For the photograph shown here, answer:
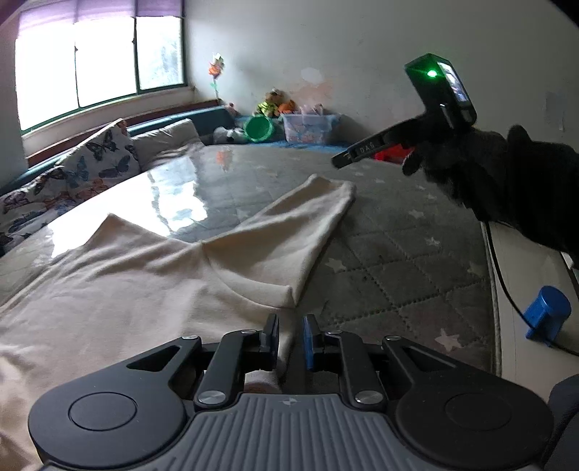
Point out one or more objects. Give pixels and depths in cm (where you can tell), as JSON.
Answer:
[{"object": "grey quilted mattress", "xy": [398, 254], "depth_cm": 26.5}, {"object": "cream-coloured garment", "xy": [145, 268], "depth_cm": 24.7}, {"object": "green basin", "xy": [259, 128], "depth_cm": 209.5}, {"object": "clear storage box", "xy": [311, 127]}]

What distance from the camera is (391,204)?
0.365 m

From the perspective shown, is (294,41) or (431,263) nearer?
(431,263)

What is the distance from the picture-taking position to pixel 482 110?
1.321 meters

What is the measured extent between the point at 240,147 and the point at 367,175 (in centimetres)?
37.7

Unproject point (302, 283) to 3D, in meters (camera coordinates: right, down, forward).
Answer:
(0.009, 0.025, 0.222)

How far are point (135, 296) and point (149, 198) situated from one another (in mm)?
265

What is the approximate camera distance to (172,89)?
2.348 meters

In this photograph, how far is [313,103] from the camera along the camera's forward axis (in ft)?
6.574

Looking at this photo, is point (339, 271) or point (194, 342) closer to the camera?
point (194, 342)

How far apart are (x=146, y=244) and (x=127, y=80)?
9.478ft

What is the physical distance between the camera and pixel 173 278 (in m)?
0.233

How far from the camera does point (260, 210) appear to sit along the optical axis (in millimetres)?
351

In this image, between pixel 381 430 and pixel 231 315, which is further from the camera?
pixel 231 315

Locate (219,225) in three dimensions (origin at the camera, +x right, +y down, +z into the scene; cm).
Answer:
(-8.8, -3.5, 32.3)

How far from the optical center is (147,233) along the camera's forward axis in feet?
0.964

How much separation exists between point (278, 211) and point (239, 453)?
1.035 feet

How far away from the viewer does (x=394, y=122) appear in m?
1.737
